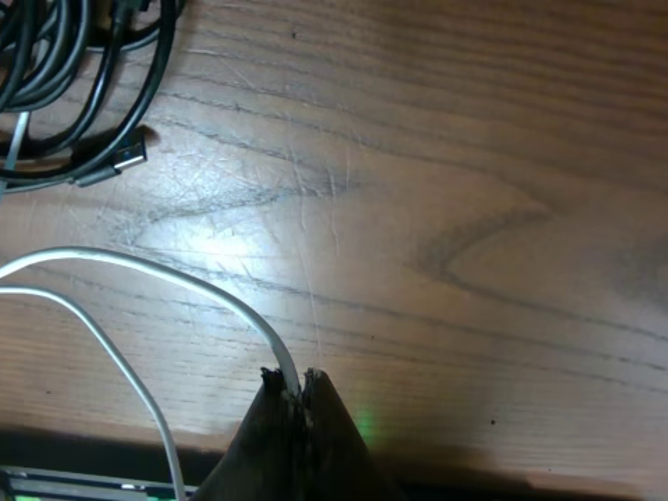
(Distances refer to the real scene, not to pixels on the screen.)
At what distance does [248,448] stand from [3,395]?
0.26 m

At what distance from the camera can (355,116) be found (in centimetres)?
17.3

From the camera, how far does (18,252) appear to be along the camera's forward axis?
0.633ft

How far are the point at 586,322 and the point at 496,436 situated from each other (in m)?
0.10

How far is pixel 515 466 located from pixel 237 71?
29.5cm

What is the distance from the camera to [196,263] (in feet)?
0.67

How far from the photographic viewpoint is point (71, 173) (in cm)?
16.8

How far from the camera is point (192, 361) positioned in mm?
237

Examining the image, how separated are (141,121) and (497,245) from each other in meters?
0.16

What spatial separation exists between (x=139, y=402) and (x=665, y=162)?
28.1cm

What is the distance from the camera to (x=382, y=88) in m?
0.17

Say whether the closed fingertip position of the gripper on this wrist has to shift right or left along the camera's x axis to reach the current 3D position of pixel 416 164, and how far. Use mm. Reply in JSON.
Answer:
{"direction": "right", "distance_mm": 43}

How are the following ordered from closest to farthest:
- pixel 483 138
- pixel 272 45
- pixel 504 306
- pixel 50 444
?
pixel 272 45
pixel 483 138
pixel 504 306
pixel 50 444

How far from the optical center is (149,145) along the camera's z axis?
0.564 feet

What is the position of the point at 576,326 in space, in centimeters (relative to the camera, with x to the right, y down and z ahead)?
(12.1, 3.8, 24.1)

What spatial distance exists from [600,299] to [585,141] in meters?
0.09

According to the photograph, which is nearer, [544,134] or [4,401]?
[544,134]

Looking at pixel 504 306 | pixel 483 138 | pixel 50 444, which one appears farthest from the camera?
pixel 50 444

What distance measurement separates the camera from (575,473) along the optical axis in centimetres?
31.5

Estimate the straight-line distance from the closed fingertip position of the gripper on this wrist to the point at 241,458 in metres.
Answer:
0.03

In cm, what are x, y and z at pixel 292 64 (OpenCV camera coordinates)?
(-1.5, -6.7, 16.1)

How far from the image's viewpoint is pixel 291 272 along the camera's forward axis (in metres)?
0.21

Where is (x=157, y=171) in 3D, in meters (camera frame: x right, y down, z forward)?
(-0.072, -0.032, 0.178)

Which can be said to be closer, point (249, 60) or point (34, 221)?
point (249, 60)

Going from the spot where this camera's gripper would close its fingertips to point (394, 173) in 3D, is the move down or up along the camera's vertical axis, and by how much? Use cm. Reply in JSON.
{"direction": "up", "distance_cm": 6.6}

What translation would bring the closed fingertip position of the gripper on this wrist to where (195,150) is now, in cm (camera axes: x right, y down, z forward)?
(-4.5, -7.4, 8.0)
